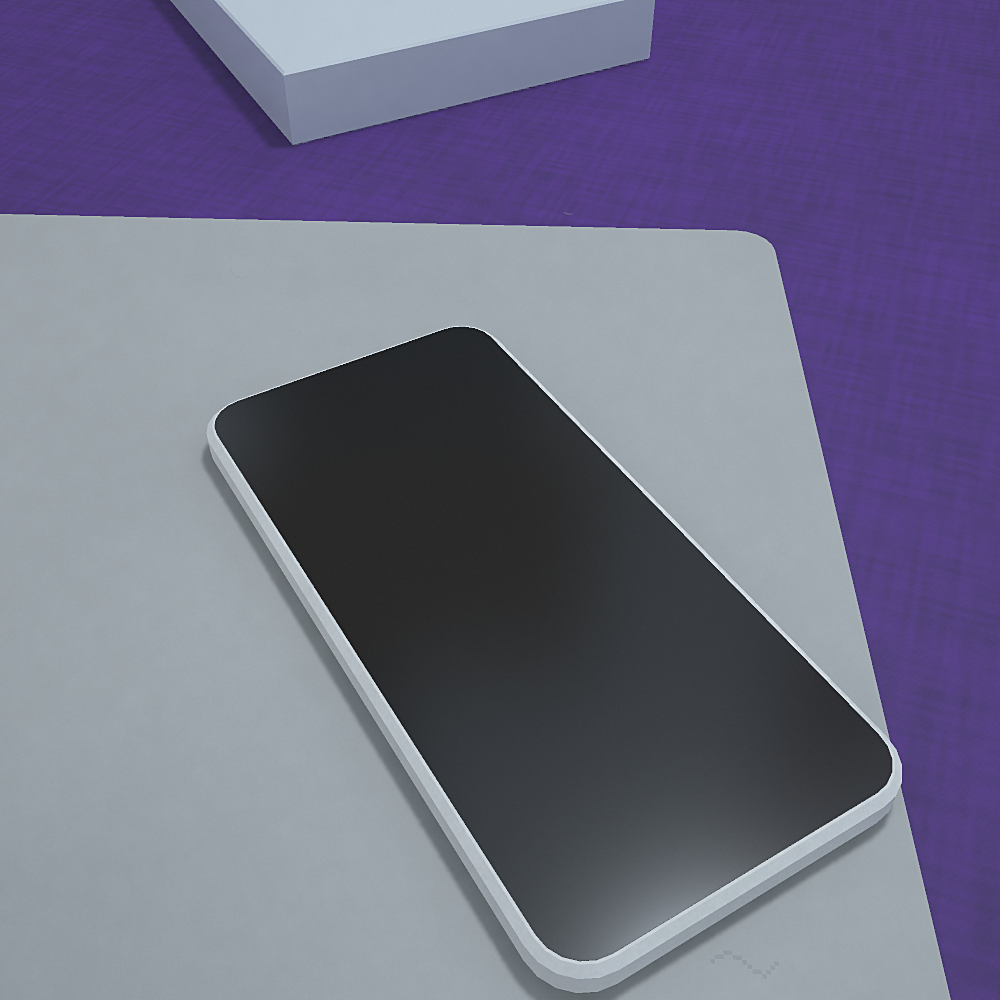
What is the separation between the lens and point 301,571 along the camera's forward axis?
22.8 cm

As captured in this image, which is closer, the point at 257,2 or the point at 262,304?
the point at 262,304

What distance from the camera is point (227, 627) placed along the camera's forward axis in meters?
0.23

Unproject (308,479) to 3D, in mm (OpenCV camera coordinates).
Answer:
(-40, -4, 246)

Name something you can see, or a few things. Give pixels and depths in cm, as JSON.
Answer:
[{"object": "phone", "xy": [549, 653], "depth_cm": 21.3}]

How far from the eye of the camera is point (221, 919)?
186 mm

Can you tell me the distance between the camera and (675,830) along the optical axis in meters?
0.19

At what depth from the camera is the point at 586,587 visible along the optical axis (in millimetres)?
225

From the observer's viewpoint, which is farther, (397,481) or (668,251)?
(668,251)

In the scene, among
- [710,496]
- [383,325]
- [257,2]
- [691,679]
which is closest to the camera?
[691,679]

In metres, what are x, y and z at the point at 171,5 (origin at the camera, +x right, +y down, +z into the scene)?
(-0.125, -0.188, 0.444)

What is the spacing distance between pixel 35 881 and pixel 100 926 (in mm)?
15

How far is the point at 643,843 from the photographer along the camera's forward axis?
186 mm

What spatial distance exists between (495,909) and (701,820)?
0.118ft

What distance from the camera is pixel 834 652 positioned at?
0.735 ft

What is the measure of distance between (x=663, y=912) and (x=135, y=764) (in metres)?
0.10

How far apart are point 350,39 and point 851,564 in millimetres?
234

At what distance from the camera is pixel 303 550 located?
0.760 ft
